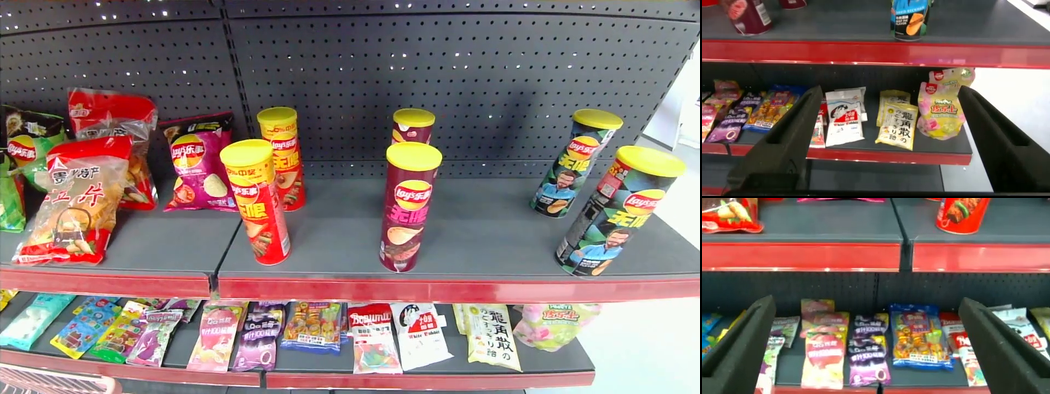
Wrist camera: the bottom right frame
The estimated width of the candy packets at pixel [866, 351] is 11.3 cm.
